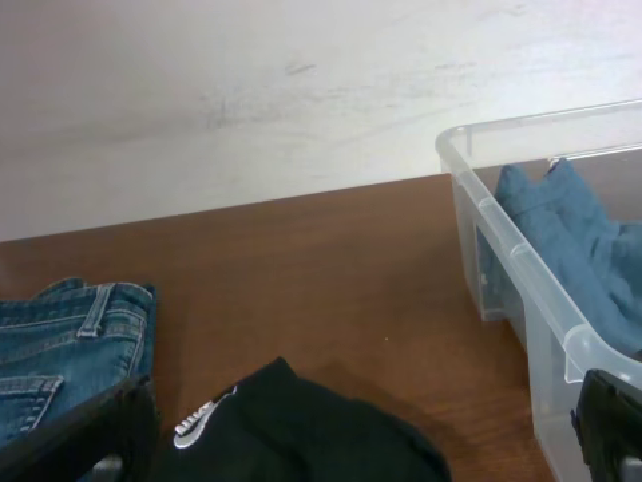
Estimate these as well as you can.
<question>Is the denim at pixel x=42, y=350 neither left of the centre nor in the exact middle of the photo?</question>
<answer>No</answer>
<question>If the arm picks up objects in order from the left of the image to the right, which does it grab first, the denim at pixel x=42, y=350 or the white logo at pixel x=190, y=429?</question>
<answer>The denim</answer>
<question>Drag the blue cloth at pixel x=621, y=263 horizontally toward the nearest side edge of the frame. Which of its sides is at the front, right or left?</question>
<answer>Right</answer>
<question>Ranked by vertical place in the image, with rank 1 nearest the top edge, which of the denim at pixel x=42, y=350 or the white logo at pixel x=190, y=429 has the higher-numbered rank?</question>
<answer>The white logo</answer>
